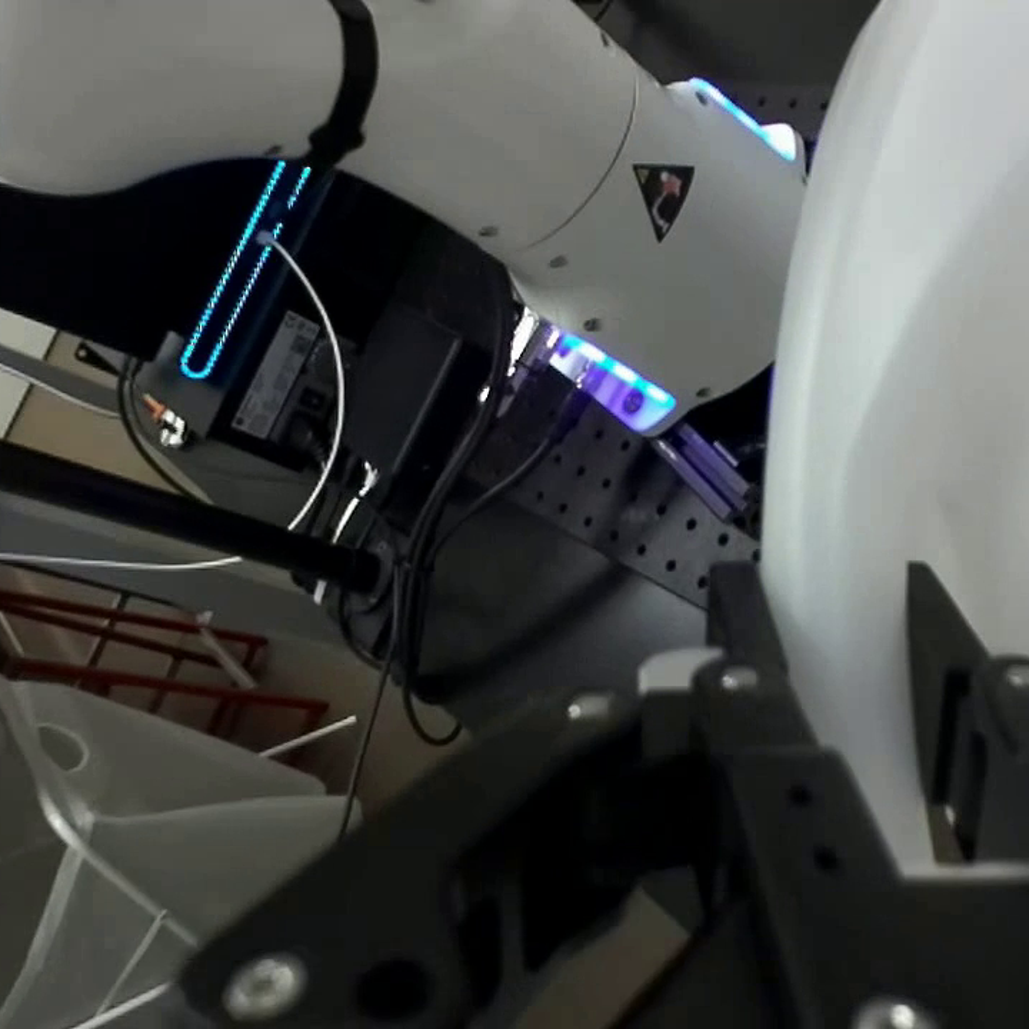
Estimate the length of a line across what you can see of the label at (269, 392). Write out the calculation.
True size ~ 10.1 cm
Edge pixels: (249, 435), (305, 319)
Apparent size = sqrt((305 - 249)**2 + (435 - 319)**2) = 129 px
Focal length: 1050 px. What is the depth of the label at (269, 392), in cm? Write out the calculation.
Depth = focal length * true size / apparent size = 1050 * 10.1 / 129 = 82.2 cm
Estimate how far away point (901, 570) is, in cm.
15.9
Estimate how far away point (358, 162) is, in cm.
42.3
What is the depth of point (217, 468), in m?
0.918
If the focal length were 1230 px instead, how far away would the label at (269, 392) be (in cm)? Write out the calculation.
Depth = focal length * true size / apparent size = 1230 * 10.1 / 129 = 96.3 cm
